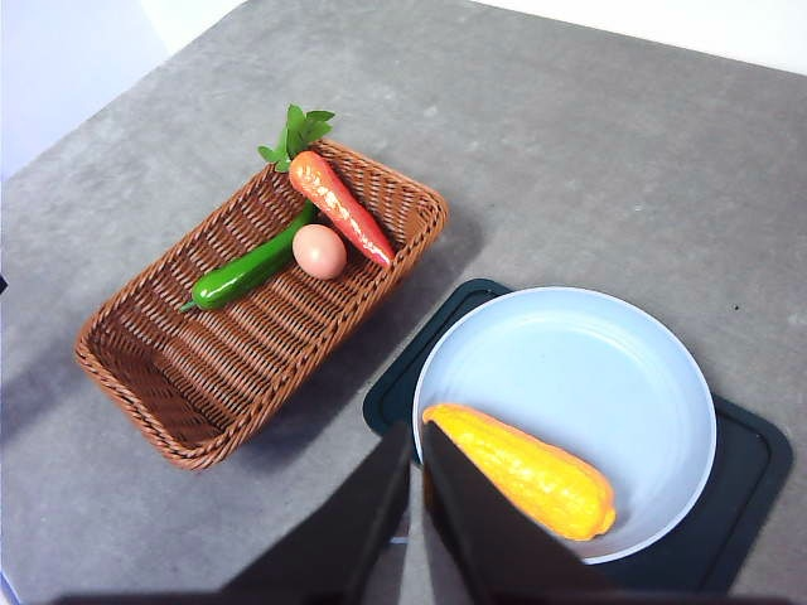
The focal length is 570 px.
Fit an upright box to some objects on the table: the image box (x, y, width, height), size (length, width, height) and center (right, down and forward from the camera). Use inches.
1. brown wicker basket: [76, 141, 372, 328], [11.3, 7.6, 2.6], [-4.2, -0.2, 19.4] in

